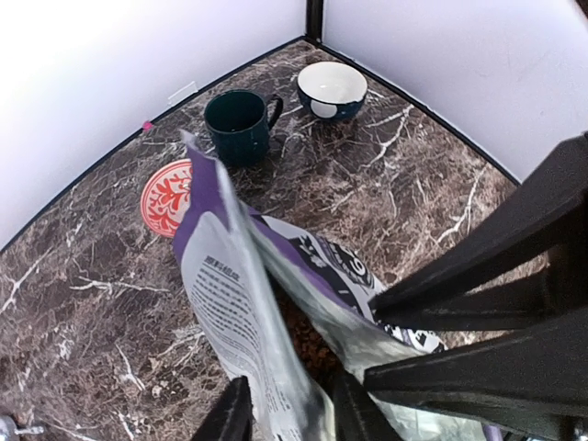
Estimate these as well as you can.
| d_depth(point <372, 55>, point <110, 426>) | 30.1cm |
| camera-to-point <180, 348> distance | 35.5cm |
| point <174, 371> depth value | 34.1cm |
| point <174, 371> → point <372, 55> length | 68.7cm |
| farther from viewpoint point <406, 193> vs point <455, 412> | Point <406, 193> |
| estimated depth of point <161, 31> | 43.3cm |
